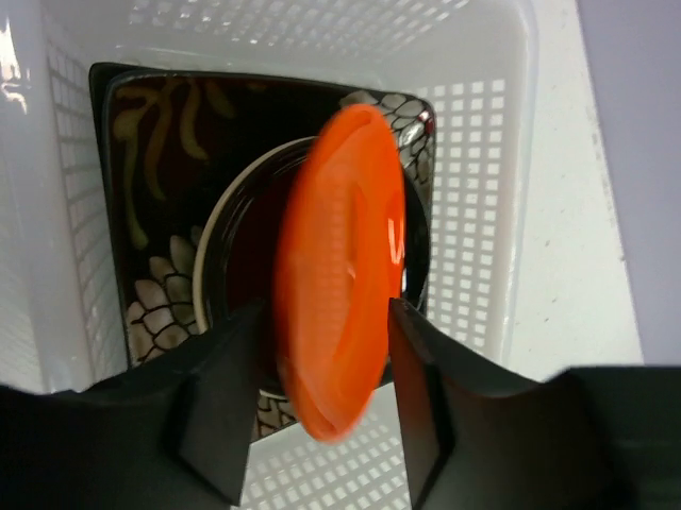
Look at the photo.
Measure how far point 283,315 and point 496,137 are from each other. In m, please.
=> 0.19 metres
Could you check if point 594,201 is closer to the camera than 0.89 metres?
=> Yes
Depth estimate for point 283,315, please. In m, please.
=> 0.15 metres
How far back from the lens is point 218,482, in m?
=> 0.09 metres
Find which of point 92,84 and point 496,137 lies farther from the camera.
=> Point 496,137
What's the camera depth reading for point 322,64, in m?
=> 0.27 metres
